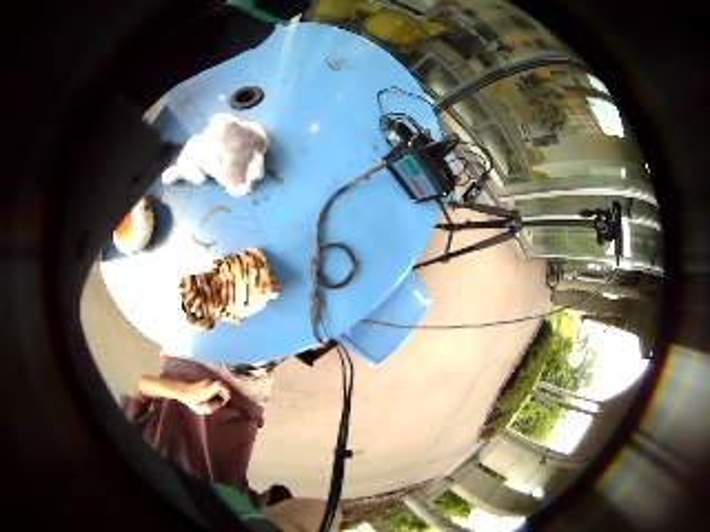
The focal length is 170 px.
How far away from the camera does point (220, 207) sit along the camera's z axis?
0.211m

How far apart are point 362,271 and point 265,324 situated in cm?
19.9

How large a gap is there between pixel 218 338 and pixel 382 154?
0.473 metres

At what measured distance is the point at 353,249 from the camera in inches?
12.09

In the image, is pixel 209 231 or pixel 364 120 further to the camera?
pixel 364 120

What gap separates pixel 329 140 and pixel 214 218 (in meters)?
0.242

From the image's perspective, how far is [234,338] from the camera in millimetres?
226

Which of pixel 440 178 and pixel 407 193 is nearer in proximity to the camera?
pixel 440 178

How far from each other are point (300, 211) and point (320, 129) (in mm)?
164

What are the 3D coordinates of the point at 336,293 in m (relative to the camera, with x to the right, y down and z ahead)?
(-0.044, 0.068, 0.298)

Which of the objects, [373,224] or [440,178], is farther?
[373,224]

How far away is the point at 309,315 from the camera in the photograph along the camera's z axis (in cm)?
27.9

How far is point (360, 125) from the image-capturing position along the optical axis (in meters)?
0.288

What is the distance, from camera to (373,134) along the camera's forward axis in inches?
11.81

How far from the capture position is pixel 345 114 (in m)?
0.273

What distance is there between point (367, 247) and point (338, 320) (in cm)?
14.8

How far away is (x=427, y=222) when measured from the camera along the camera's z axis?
1.204ft

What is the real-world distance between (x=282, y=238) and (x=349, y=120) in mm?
267

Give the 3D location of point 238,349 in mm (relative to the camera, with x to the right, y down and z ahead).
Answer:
(-219, 167, 231)

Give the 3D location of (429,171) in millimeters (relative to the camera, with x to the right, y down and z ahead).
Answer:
(107, -132, 231)

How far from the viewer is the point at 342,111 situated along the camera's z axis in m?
0.271
